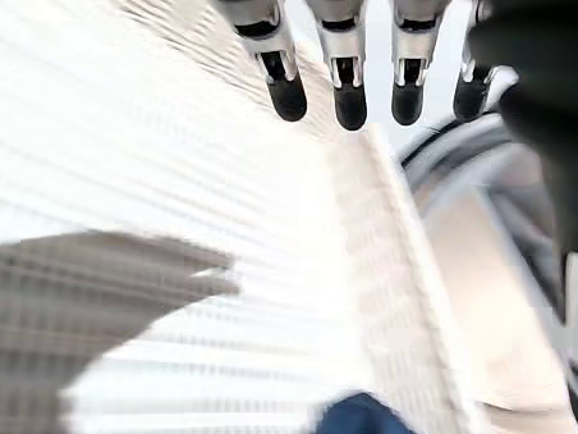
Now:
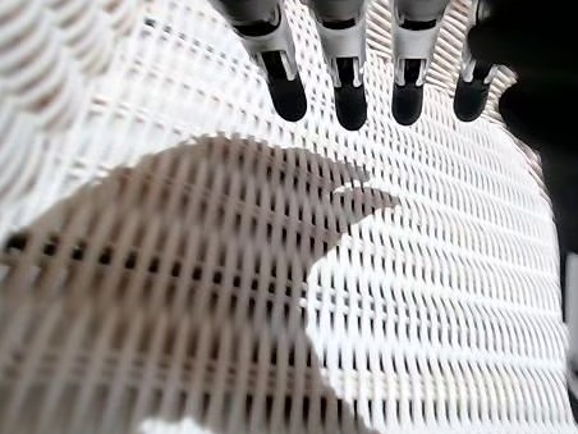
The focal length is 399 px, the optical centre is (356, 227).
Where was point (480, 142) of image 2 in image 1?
[295, 147]
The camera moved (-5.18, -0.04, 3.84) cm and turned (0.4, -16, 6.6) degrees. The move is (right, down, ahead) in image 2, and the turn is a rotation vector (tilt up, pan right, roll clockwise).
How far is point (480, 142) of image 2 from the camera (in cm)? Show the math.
Match in image 1: (295, 147)
Lens distortion: small
With the camera's turn undone = (295, 147) rotated by (-0.4, 16, -6.6) degrees = (398, 151)
Disparity in x = 398 − 480 = -82 px
Pixels from centre = 398 − 356 = 42 px
Depth = (focal length × move right − pixels from centre × move ahead) / disparity = (399 × (-5.18) − 42 × 3.84) / (-82) = (-2066.82 − 161.28) / (-82) = -2228.1 / (-82) = 27.2 cm
